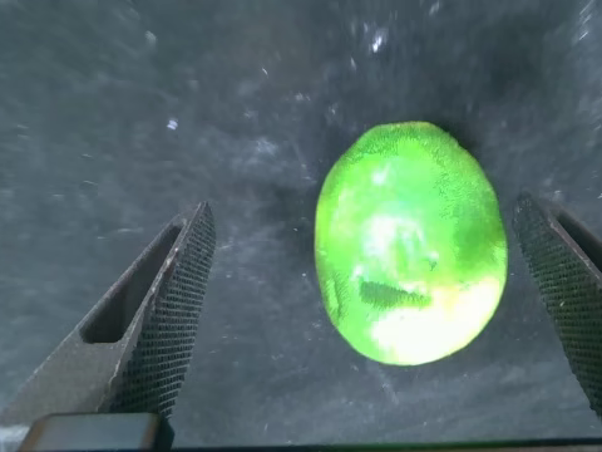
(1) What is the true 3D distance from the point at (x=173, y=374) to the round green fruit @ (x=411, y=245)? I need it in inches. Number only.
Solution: 2.7
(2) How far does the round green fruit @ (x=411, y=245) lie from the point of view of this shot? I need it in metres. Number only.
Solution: 0.111
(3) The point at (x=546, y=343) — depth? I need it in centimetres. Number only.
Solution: 20.3
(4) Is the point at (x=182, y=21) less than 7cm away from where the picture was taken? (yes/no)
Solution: no
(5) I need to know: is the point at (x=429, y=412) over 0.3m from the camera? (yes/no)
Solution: no
